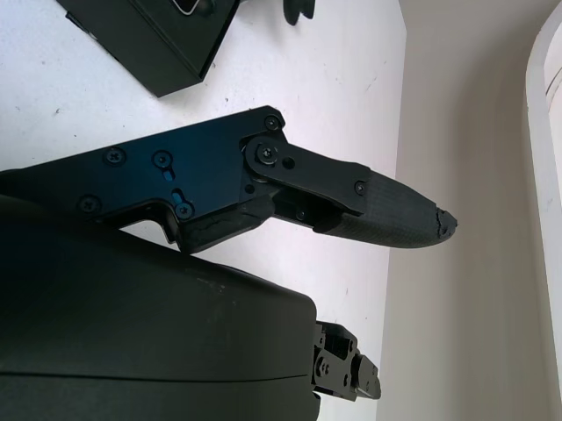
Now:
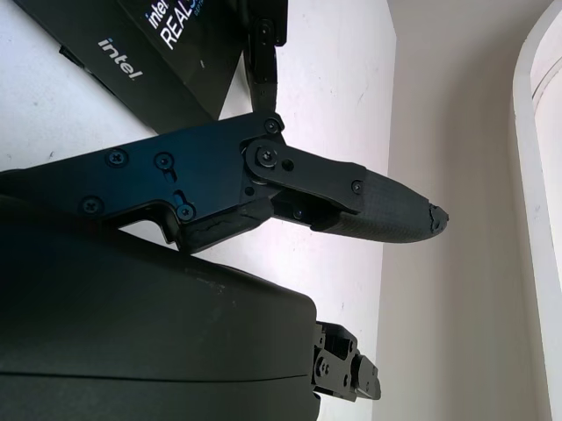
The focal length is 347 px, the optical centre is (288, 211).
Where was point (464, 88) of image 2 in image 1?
[476, 82]
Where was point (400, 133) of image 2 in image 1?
[411, 128]
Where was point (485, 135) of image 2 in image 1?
[496, 129]
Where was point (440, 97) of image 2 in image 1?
[452, 92]
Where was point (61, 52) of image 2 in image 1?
[67, 16]
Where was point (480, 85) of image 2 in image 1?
[493, 79]
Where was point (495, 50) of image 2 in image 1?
[509, 44]
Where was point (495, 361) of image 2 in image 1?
[502, 356]
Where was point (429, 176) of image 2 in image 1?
[439, 170]
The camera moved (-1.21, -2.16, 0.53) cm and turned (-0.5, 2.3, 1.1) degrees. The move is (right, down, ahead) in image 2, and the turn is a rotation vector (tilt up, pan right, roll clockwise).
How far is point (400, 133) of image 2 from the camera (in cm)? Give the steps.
Same point in image 1: (411, 128)
Lens distortion: small
Corrected for the turn = (411, 128) rotated by (0.5, -2.3, -1.1) degrees = (394, 124)
Parallax in y = 124 - 133 = -9 px, too small to triangulate
Estimated depth ~ 74.8 cm
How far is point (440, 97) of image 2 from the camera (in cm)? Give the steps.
Same point in image 1: (452, 92)
Lens distortion: small
Corrected for the turn = (452, 92) rotated by (0.5, -2.3, -1.1) degrees = (433, 88)
Parallax in y = 88 - 97 = -9 px, too small to triangulate
Estimated depth ~ 73.9 cm
